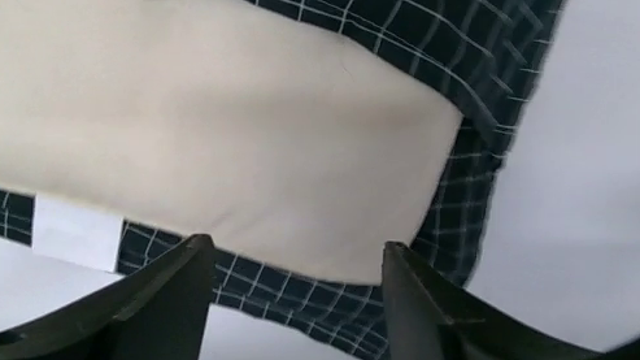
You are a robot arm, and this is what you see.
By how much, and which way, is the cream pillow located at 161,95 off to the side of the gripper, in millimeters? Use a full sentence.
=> The left-right offset of the cream pillow located at 161,95 with respect to the end effector is 58 mm left.
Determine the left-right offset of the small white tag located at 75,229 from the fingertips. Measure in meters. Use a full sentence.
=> I need to move sideways to line up with the small white tag located at 75,229, and the move is 0.140 m left.
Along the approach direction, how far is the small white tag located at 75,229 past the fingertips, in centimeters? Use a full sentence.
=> Ignoring sideways offset, the small white tag located at 75,229 is ahead of the fingertips along the gripper's axis by 9.5 cm.
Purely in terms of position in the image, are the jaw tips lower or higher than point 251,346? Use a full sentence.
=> The jaw tips are higher in the image.
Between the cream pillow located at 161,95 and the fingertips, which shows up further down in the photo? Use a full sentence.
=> In the photo, the fingertips appear further down.
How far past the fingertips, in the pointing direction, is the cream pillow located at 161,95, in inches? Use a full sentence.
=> Projected onto the approach axis, the distance from the fingertips to the cream pillow located at 161,95 comes to 3.2 in.
